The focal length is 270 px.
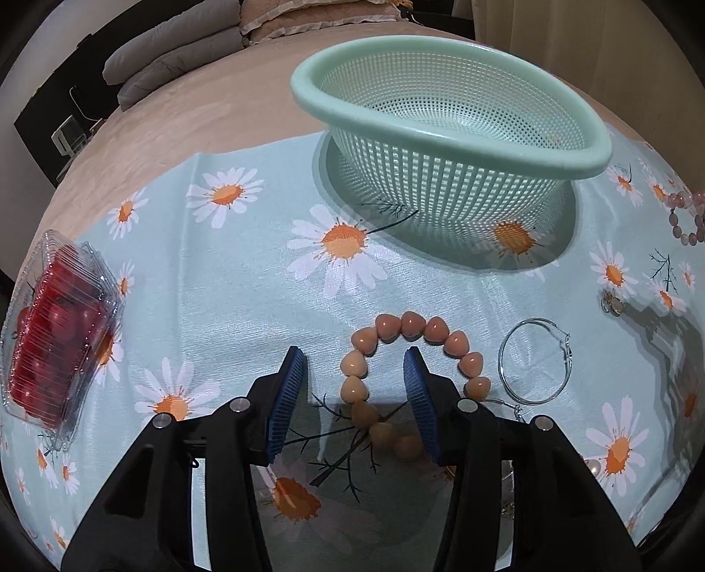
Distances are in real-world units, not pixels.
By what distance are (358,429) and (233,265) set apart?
10.9 cm

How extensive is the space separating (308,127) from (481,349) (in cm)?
22.3

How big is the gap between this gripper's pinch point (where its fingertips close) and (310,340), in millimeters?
23

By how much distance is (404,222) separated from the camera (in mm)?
154

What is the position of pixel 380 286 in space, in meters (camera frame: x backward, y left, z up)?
(-0.135, -0.014, 0.000)

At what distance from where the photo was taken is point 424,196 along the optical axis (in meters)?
0.129

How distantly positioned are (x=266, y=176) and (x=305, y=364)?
13.9 cm

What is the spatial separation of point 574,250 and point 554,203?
4.1 centimetres

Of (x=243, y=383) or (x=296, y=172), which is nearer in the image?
(x=243, y=383)

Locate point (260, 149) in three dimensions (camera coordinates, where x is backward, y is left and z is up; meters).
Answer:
(-0.200, 0.078, 0.116)

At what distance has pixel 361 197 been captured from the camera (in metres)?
0.165

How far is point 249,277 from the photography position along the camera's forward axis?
0.141 m

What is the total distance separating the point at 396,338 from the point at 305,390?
0.048 metres

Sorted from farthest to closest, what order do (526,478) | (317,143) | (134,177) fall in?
1. (134,177)
2. (317,143)
3. (526,478)

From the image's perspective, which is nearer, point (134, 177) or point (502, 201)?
point (502, 201)

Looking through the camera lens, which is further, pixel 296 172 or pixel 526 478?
pixel 296 172

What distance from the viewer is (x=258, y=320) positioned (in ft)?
0.425

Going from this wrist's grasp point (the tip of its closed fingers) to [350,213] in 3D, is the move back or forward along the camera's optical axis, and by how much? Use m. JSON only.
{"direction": "forward", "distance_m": 0.028}

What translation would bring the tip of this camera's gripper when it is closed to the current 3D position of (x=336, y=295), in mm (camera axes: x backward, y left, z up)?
(-4, 8, 30)

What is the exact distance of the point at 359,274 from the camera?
0.455 ft

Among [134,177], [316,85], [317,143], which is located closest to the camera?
[316,85]

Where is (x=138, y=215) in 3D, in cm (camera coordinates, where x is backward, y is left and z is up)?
(-18.0, 19.0, 6.3)

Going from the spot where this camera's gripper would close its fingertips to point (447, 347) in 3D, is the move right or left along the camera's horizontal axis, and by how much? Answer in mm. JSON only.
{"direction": "right", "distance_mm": 44}

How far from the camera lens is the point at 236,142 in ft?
0.704

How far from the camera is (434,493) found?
0.286 ft

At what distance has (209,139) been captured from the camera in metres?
0.230

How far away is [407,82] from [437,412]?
0.859 ft
